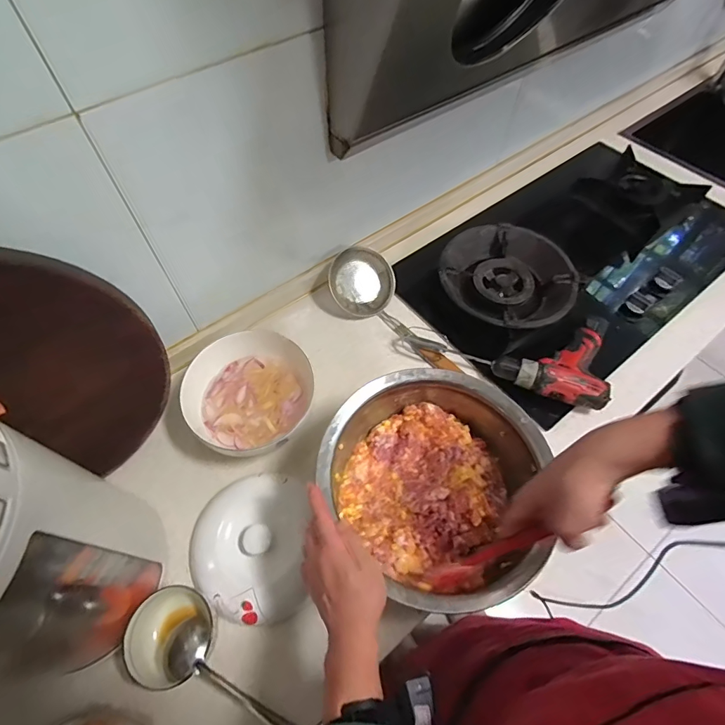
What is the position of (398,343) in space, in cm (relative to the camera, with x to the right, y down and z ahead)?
(6.6, -3.5, 77.2)

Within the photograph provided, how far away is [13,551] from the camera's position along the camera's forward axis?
12.39 inches

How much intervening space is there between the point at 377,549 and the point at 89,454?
397 mm

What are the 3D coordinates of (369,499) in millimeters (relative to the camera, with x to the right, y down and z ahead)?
(9, 190, 573)

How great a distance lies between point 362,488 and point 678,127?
1.527 meters

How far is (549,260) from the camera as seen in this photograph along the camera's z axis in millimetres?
791

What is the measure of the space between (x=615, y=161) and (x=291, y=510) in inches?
43.34

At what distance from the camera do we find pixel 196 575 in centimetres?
56.1

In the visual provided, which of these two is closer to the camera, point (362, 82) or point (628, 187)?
point (362, 82)

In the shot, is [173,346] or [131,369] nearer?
[131,369]

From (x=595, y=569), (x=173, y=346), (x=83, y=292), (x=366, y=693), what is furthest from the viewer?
(x=595, y=569)

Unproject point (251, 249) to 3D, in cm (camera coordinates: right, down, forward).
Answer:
(-18.8, -19.0, 69.1)

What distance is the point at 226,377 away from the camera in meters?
0.700

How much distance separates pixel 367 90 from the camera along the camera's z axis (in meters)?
0.510

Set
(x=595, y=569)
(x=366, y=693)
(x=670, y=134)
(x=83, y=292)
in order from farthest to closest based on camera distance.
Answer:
(x=670, y=134)
(x=595, y=569)
(x=83, y=292)
(x=366, y=693)

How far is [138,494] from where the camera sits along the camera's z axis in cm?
61.8

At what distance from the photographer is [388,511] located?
547mm

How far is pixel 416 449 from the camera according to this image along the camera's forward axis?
620 millimetres

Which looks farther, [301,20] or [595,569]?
[595,569]

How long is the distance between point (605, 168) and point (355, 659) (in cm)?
121.0

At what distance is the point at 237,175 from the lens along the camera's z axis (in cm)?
60.8

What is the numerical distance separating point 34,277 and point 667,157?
1322mm

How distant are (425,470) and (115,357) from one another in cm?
44.4
